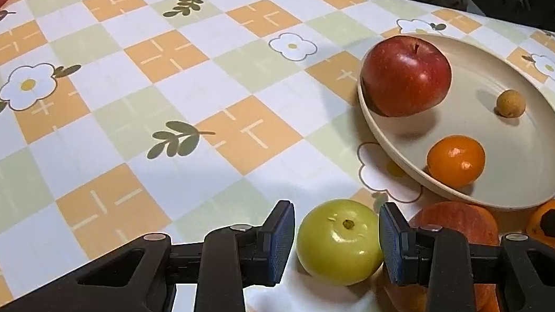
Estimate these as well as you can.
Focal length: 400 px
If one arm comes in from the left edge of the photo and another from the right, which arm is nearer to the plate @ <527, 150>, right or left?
right

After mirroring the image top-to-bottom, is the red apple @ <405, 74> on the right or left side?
right

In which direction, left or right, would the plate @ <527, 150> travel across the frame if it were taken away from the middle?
right

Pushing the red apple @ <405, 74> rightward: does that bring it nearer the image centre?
no

